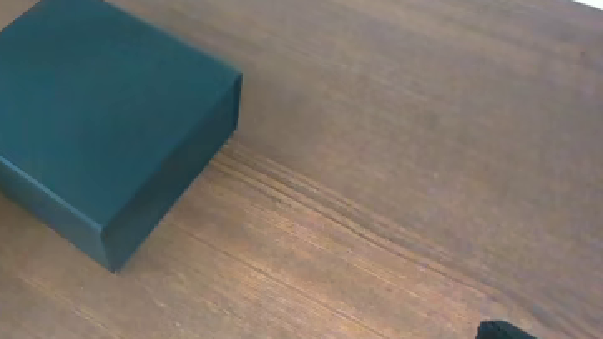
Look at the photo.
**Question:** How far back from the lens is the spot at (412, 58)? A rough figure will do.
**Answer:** Approximately 61 cm.

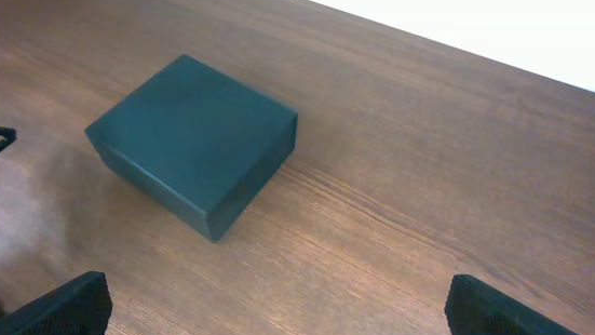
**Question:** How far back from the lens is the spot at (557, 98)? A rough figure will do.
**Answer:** Approximately 63 cm.

